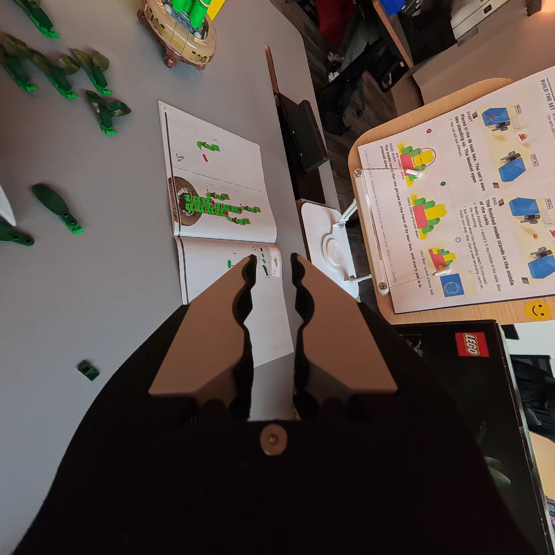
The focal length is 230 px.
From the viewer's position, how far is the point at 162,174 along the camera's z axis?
0.307 meters

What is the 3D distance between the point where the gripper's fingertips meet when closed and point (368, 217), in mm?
280

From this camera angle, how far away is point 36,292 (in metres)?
0.207

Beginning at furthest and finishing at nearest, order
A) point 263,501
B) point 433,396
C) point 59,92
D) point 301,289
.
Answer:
point 59,92, point 301,289, point 433,396, point 263,501

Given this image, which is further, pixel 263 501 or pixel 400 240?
pixel 400 240

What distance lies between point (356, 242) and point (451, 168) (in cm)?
193.4

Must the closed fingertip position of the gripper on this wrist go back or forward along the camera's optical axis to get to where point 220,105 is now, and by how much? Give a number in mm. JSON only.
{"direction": "forward", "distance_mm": 249}

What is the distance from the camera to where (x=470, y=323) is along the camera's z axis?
25.4 cm

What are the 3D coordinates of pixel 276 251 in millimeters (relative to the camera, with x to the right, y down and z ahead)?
(-2, -46, 406)

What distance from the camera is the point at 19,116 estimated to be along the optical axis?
0.223m

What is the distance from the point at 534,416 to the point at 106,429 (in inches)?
104.72

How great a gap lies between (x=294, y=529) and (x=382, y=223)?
1.311 ft

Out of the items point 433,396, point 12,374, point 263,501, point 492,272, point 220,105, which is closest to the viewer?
point 263,501

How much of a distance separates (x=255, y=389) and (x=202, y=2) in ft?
1.712

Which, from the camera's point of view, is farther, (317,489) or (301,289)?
(301,289)

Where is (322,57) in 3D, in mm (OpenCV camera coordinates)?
(478, -2351, 2491)

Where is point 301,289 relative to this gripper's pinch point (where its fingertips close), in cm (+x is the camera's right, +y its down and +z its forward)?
(1.2, 1.8, -4.9)

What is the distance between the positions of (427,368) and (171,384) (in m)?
0.075

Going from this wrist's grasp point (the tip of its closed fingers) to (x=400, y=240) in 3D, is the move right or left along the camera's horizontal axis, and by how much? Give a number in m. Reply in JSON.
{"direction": "right", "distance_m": 0.195}

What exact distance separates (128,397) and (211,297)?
0.045 m

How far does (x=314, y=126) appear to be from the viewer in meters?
0.488

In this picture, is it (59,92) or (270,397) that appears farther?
(270,397)

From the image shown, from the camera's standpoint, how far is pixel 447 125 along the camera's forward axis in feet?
1.140

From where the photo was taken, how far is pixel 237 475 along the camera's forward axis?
0.045 meters

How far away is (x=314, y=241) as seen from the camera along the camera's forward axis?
1.649 ft

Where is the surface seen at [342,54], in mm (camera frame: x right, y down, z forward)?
(680, -2319, 2418)

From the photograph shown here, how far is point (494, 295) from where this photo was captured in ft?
1.039
